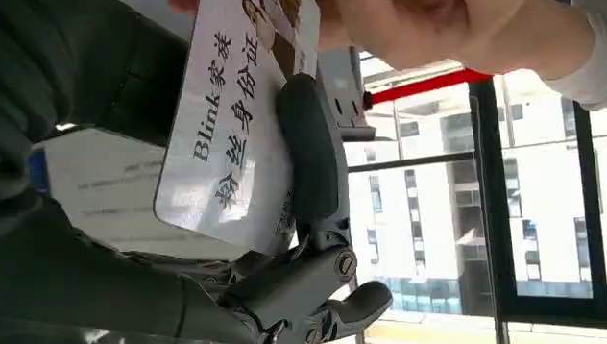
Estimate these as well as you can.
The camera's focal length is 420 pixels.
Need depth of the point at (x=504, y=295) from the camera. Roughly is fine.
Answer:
I'd say 294 cm.
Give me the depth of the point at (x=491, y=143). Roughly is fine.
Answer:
I'd say 312 cm.
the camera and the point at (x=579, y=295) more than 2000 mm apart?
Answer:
yes
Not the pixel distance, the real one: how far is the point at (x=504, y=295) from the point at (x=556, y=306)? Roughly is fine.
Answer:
My estimate is 34 cm.
